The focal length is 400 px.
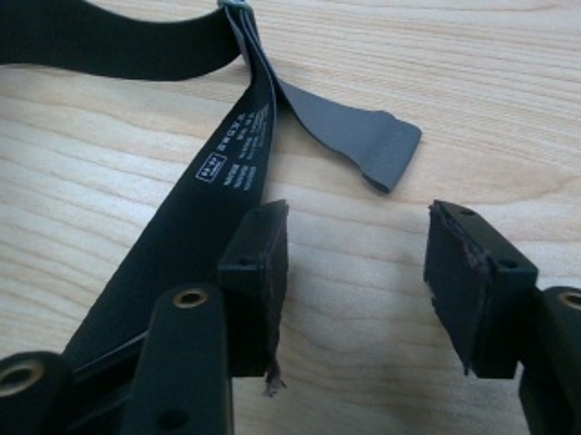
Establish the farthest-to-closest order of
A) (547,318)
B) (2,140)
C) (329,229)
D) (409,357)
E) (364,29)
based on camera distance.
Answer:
(364,29), (2,140), (329,229), (409,357), (547,318)

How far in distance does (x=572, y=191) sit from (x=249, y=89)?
0.379ft

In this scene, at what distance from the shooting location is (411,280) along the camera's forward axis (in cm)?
10.8

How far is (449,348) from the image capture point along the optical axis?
98mm

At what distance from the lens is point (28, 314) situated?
0.11 meters

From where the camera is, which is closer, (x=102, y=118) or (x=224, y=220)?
(x=224, y=220)

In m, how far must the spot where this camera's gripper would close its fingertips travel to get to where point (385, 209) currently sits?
0.02

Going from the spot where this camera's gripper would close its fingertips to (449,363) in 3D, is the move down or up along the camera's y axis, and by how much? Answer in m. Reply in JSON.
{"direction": "down", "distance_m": 0.030}

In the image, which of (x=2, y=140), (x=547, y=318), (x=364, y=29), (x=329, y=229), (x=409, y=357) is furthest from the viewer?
(x=364, y=29)

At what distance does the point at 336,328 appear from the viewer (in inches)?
4.05

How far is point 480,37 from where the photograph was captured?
0.525ft

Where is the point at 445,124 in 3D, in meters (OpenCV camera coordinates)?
(0.055, -0.033, 0.137)

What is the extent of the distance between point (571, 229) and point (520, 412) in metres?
0.06

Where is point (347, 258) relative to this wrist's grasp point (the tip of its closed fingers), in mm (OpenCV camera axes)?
(0, 5, 2)

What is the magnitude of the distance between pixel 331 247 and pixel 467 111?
0.246ft

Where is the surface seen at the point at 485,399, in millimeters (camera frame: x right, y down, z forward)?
(47, 44, 92)

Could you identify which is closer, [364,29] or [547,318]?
[547,318]

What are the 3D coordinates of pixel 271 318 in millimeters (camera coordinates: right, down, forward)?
(-3, 19, 74)

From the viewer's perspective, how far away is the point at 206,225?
101 mm

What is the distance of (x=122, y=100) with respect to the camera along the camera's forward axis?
15.2 centimetres

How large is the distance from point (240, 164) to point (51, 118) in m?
0.08

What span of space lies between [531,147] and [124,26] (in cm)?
14.4

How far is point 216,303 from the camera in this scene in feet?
0.22

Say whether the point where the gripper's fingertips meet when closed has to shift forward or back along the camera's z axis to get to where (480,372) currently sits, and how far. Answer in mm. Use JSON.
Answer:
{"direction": "back", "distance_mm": 41}

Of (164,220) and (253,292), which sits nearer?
(253,292)

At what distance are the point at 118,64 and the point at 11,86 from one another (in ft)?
0.14

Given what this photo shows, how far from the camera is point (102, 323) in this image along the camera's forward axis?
89 mm
